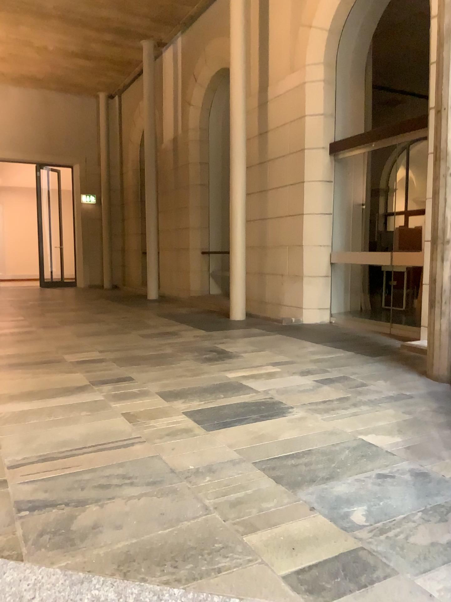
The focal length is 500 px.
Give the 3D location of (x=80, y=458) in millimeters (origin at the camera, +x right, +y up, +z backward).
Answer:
(-612, -694, -2123)

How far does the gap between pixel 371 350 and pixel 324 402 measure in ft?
5.11

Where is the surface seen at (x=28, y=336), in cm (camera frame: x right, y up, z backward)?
(-192, -41, -490)

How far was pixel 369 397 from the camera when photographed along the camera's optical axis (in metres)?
2.98

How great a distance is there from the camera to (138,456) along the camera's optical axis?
215 cm

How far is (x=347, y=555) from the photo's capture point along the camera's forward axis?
1.44 meters

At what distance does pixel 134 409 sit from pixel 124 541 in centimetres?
128

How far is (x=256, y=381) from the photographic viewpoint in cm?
341

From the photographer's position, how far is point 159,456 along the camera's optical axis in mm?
2158

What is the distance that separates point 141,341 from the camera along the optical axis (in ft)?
15.6

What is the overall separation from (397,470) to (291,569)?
2.66 feet

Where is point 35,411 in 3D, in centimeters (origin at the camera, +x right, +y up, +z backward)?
(-103, -64, -273)

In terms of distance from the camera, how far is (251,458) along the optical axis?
213 cm

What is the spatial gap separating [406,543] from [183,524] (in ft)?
2.26

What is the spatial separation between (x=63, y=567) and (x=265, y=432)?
1223 mm

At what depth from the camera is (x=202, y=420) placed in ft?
8.57

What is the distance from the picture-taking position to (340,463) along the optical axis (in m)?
2.08
